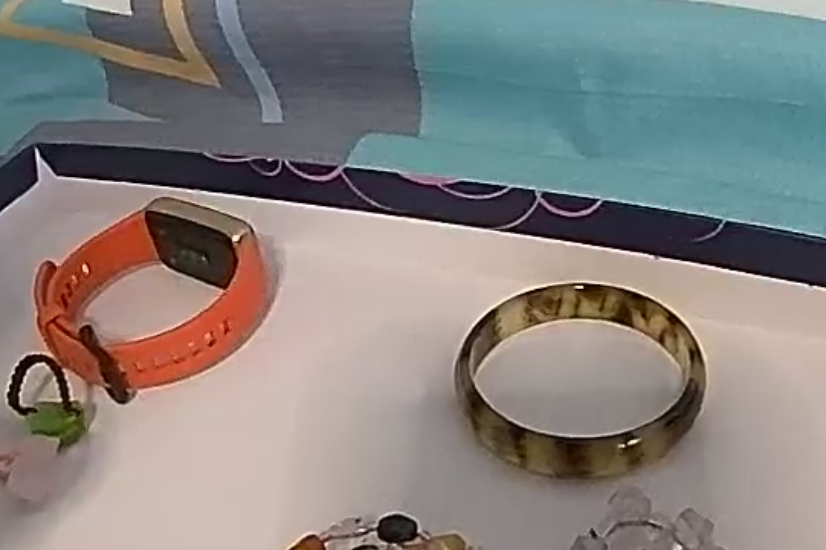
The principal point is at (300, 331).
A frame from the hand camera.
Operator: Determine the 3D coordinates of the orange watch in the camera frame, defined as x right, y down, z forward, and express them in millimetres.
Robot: (-29, -33, 273)
